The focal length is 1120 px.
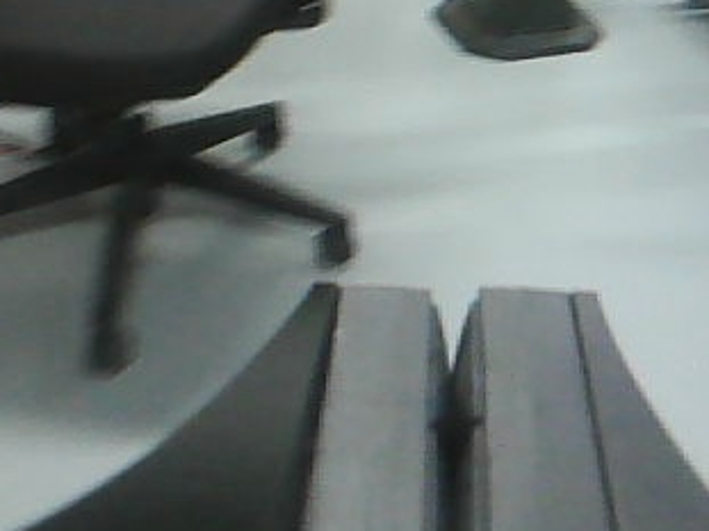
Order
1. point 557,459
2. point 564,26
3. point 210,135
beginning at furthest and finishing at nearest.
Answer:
1. point 564,26
2. point 210,135
3. point 557,459

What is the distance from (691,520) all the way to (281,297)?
1568mm

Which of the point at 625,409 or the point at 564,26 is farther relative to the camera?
the point at 564,26

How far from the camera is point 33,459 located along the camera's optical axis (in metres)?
1.383

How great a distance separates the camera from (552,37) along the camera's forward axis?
2.407 m

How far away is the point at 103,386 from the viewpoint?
1479mm

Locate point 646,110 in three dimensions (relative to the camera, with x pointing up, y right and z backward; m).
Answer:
(0.300, 0.570, -2.158)

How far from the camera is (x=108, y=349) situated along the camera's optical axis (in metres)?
1.478

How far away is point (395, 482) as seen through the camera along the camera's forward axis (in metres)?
0.093

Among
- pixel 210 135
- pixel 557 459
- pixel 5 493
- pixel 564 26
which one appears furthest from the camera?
pixel 564 26

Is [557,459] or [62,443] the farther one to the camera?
[62,443]

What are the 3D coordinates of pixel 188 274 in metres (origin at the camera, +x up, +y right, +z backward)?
(-0.011, -0.240, -1.670)

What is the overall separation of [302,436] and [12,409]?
143.5cm

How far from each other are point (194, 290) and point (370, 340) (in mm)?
1550

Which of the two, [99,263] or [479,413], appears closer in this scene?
[479,413]

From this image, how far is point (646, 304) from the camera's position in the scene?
1636mm

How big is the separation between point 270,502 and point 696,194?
1911 mm

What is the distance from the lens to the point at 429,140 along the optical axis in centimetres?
206.1

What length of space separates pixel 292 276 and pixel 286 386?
1.570 m

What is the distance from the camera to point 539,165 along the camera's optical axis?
198.7 centimetres

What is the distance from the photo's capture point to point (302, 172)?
1948 mm

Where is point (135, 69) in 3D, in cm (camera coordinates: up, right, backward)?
(20.7, -23.1, -119.4)

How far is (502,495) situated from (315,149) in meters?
1.951
